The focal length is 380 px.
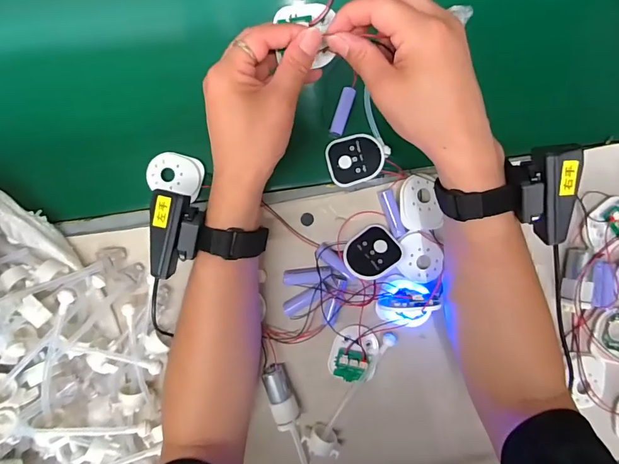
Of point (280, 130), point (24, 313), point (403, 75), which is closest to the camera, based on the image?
point (403, 75)

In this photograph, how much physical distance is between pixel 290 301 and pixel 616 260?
0.341 m

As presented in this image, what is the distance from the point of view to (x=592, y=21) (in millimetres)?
602

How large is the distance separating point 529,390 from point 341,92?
1.069 feet

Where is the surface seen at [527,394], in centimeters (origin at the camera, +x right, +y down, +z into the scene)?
(18.2, 13.6, 31.6)

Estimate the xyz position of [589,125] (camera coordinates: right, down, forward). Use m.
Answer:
(0.482, -0.184, 0.654)

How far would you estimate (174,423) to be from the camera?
12.77 inches

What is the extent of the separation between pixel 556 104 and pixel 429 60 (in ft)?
1.939

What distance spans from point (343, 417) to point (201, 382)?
17.0 cm

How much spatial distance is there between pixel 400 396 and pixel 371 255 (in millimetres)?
168

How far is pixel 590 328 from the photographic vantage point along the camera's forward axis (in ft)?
1.325

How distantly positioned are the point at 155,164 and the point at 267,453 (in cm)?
33.7

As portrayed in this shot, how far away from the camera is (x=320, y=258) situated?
38.6 cm

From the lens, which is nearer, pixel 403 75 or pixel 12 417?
pixel 403 75

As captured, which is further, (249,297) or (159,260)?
(249,297)

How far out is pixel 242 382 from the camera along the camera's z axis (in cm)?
34.6

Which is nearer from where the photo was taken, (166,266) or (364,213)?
(166,266)

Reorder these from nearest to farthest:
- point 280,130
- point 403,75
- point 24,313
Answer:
point 403,75 → point 280,130 → point 24,313

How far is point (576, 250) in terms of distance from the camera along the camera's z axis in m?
0.392

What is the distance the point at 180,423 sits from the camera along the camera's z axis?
1.059ft

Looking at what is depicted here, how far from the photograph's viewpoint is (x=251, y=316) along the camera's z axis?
348 mm

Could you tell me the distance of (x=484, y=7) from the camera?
2.400 feet

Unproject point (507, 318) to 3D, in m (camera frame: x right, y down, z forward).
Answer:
(0.164, 0.071, 0.315)
